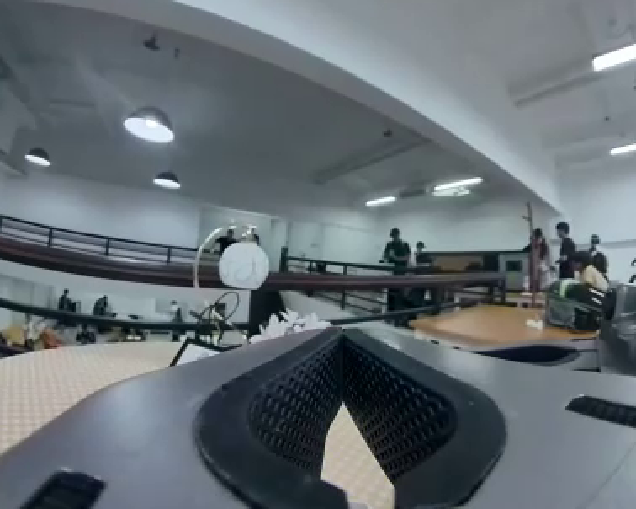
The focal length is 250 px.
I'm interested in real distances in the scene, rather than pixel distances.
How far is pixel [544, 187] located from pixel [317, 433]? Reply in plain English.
The real-world distance between pixel [544, 187] and pixel [317, 433] is approximately 4.92 m.
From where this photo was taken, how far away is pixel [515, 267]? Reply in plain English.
The distance between the lens and pixel [515, 267] is 2.53 m.
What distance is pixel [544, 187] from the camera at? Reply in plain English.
By my estimate, pixel [544, 187] is 3.17 m from the camera.
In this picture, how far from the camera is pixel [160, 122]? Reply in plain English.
Seen from the camera, pixel [160, 122] lies at a depth of 2.00 m.
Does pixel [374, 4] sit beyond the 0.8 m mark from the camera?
Yep
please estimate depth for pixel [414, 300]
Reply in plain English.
The depth at pixel [414, 300] is 3.59 m.
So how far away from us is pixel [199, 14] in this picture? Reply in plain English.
The estimated depth of pixel [199, 14] from the camera is 0.82 m.
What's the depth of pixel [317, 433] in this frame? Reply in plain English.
Seen from the camera, pixel [317, 433] lies at a depth of 0.09 m.
